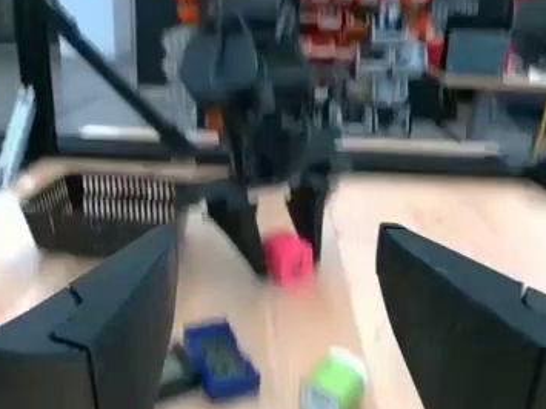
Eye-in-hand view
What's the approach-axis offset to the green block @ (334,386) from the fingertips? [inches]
The axial distance from the jaws to the green block @ (334,386) is 5.2 inches.

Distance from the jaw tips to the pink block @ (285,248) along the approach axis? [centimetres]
Looking down the gripper's axis, the fingertips are behind the pink block @ (285,248) by 29.5 centimetres.

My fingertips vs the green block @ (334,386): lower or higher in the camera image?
The fingertips are higher in the camera image.

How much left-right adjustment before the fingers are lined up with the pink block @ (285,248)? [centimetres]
Relative to the jaws, the side-to-side position of the pink block @ (285,248) is 3.9 centimetres to the right.

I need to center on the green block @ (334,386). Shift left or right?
Relative to the gripper, the green block @ (334,386) is on the right.

